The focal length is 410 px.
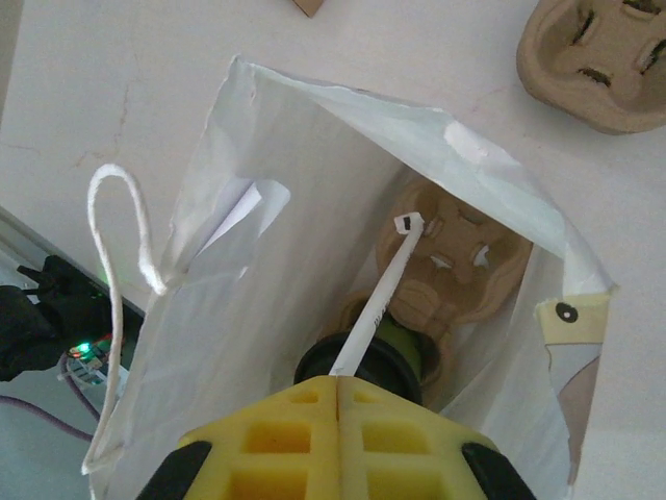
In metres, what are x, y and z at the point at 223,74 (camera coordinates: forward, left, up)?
(0.410, 0.109, 0.177)

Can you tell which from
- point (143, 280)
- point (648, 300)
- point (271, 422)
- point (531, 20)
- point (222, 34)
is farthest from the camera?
point (143, 280)

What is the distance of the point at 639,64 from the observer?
260 mm

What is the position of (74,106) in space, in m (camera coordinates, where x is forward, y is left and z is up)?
(0.489, 0.310, 0.173)

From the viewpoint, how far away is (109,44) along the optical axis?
1.504 feet

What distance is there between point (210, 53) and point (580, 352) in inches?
16.86

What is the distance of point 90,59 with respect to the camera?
1.546ft

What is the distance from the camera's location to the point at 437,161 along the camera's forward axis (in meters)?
0.134

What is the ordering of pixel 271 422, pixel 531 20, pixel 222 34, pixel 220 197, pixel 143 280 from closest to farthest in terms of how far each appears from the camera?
pixel 271 422, pixel 220 197, pixel 531 20, pixel 222 34, pixel 143 280

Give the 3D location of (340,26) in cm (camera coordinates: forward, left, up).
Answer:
(36.1, -0.9, 19.9)

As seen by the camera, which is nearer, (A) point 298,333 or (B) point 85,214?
(A) point 298,333

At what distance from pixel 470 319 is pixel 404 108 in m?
0.245

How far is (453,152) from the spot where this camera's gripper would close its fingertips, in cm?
6.4

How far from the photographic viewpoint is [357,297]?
0.349 meters

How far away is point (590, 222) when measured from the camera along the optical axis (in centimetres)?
31.1

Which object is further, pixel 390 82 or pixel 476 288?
pixel 390 82

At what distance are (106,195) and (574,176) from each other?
0.489 metres

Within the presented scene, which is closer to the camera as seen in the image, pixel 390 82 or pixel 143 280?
pixel 390 82

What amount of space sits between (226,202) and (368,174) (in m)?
0.158

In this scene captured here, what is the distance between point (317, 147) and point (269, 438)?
128mm

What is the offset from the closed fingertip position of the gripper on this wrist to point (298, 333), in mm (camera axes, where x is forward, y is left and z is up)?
(220, 26, -30)

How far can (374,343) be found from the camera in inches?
10.44

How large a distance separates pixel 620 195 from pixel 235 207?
30.0 cm

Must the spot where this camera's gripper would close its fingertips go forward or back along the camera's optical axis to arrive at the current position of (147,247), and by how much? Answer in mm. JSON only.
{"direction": "forward", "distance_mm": 28}

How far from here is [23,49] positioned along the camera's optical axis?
50.8 centimetres

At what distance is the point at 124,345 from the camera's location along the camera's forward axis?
1.627 ft

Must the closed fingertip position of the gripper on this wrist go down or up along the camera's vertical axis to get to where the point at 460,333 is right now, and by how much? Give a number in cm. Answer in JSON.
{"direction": "down", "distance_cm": 3.6}
